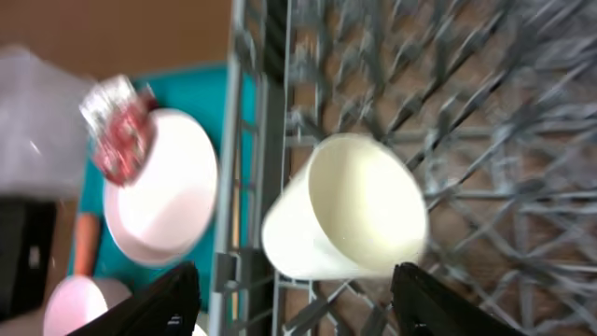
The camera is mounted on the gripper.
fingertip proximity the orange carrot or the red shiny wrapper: red shiny wrapper
